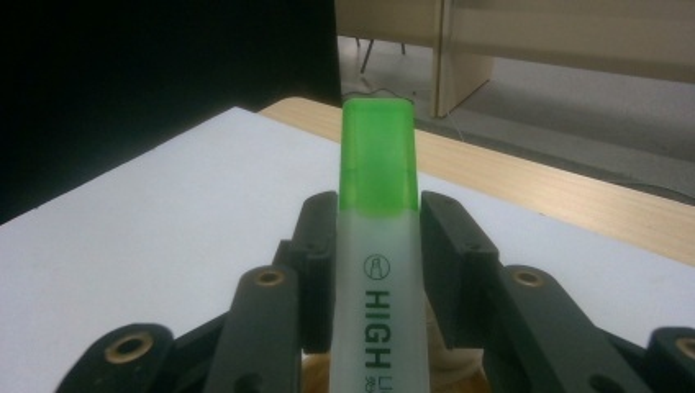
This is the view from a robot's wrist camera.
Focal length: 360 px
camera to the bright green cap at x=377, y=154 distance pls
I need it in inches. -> 3.6 inches
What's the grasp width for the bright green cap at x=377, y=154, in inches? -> 0.7 inches
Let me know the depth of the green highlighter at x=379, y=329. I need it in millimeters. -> 75 millimeters
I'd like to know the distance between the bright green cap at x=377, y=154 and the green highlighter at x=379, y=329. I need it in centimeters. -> 4.3 centimeters
